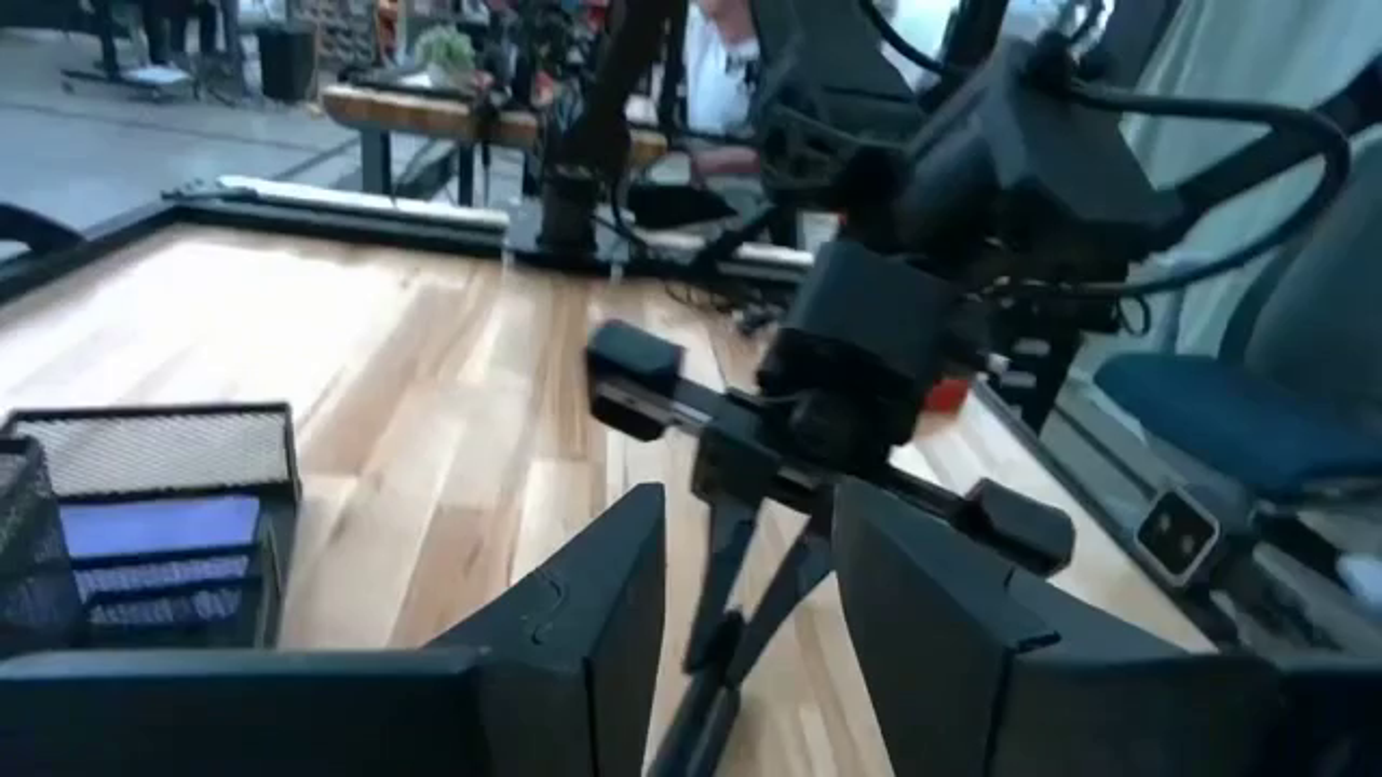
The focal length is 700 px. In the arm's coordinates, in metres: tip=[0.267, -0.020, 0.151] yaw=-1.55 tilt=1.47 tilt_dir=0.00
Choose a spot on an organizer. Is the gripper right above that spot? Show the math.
Organizer: at (175, 482)
Spot straight below the gripper: below the picture
Gap right in the picture ≈ -0.234 m
Gap up in the picture ≈ 0.186 m
Picture right, in the arm's axes = (cos(yaw), sin(yaw)) = (cos(-1.55), sin(-1.55)) = (0.021, -1.000)
Picture up, in the arm's axes = (-sin(yaw), cos(yaw)) = (1.000, 0.021)
Move = gap right × picture right + gap up × picture up = -0.234 × (0.021, -1.000) + 0.186 × (1.000, 0.021) = (0.181, 0.238) m
Target = tip + move = (0.267, -0.020) + (0.181, 0.238) = (0.448, 0.218) m
Length of the move = √(0.181² + 0.238²) = 0.299 m
Lined up (within 0.02 m)? 0.299 ≥ 0.02, so no
